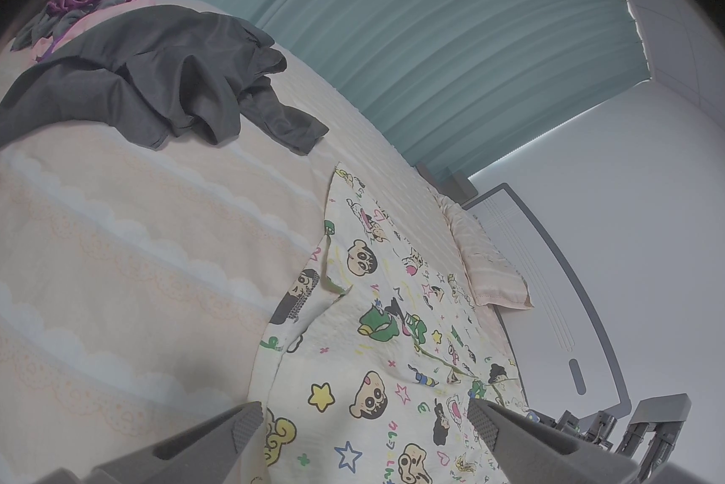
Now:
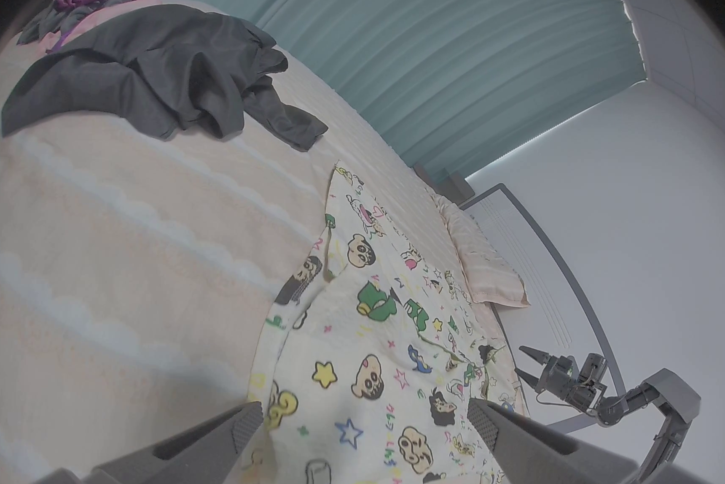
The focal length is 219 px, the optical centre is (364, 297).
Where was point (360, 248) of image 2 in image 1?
[361, 255]
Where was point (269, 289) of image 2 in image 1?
[265, 308]
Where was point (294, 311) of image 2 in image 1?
[291, 330]
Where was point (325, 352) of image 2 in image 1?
[322, 373]
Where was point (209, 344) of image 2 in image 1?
[204, 373]
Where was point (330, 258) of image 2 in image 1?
[329, 265]
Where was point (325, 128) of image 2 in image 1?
[325, 129]
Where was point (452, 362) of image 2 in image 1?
[454, 375]
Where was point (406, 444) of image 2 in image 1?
[405, 463]
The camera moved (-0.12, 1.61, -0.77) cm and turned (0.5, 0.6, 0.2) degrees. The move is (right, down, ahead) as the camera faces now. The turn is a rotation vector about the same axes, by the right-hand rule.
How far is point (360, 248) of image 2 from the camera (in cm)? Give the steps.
Same point in image 1: (361, 255)
Lens distortion: small
Without the rotation = (361, 255) rotated by (-0.5, -0.6, -0.2) degrees = (359, 257)
Shift in y = 257 - 248 = 9 px, too small to triangulate
Depth ≈ 27.2 cm
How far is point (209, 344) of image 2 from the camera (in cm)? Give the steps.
Same point in image 1: (204, 373)
Lens distortion: too large to triangulate
Depth ≈ 10.7 cm
